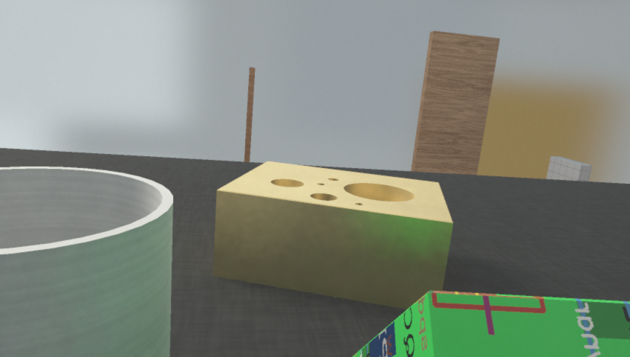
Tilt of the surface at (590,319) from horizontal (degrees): 48 degrees
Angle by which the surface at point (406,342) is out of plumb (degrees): 0 degrees
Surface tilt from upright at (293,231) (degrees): 0 degrees
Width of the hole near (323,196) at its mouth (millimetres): 16 millimeters
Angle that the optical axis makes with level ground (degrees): 13 degrees
